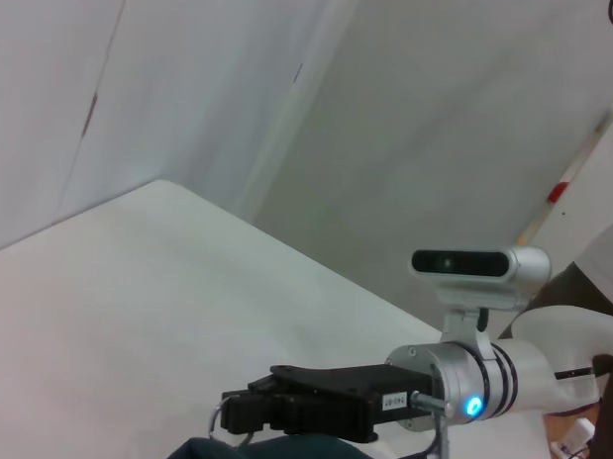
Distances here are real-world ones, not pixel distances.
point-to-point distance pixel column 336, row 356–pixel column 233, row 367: 13 cm
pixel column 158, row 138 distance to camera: 72 cm
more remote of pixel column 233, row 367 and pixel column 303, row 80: pixel column 303, row 80
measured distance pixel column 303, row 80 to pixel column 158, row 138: 63 cm
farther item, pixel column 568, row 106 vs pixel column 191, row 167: pixel column 568, row 106
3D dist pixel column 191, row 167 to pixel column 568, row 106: 98 cm
